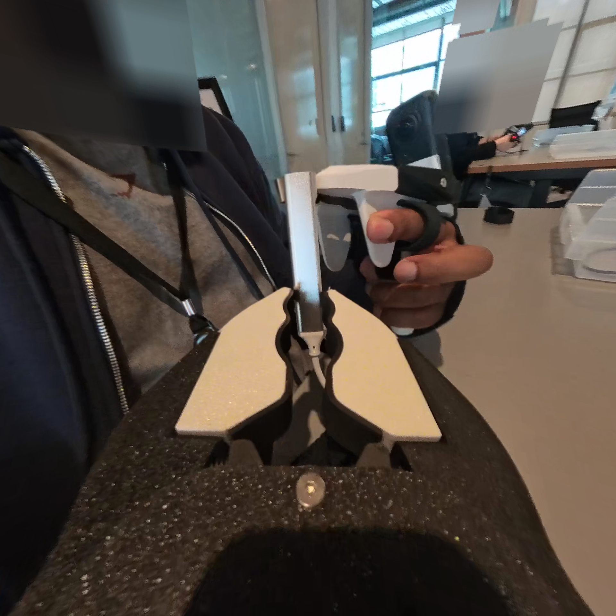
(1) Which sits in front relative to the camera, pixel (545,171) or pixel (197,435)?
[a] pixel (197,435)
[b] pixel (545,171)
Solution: a
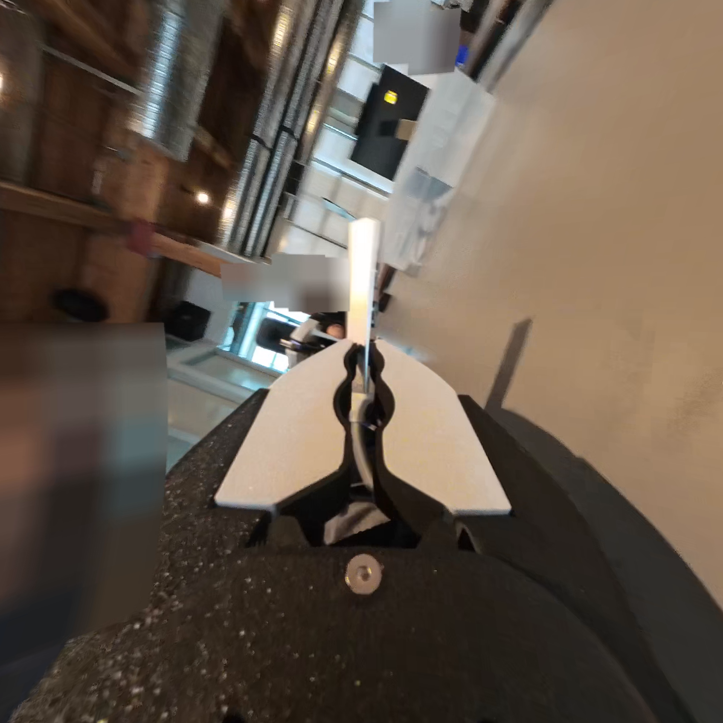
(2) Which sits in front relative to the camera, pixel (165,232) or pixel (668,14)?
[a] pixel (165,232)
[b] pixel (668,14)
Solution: b
